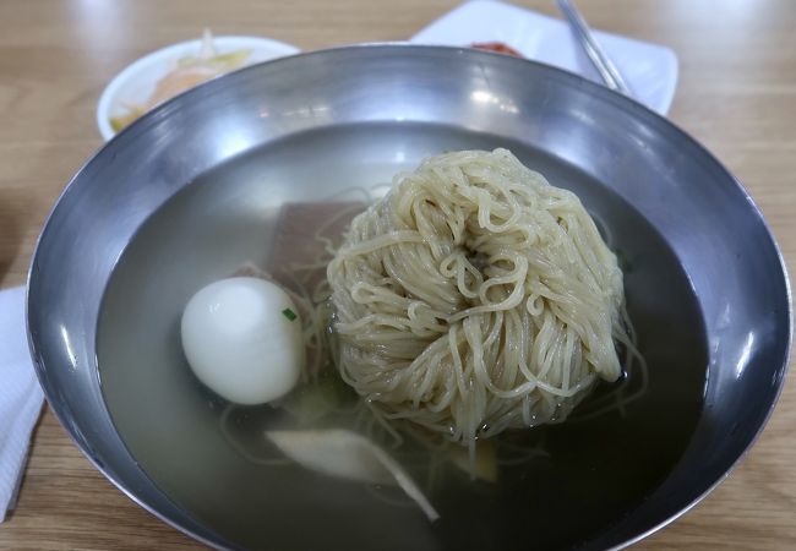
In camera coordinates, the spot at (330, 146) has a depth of 16 in.
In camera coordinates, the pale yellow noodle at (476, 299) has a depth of 13 in.
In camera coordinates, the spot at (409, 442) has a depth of 13 in.
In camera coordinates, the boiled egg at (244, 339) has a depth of 13 in.
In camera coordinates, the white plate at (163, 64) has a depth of 19 in.
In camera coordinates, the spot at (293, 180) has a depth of 16 in.
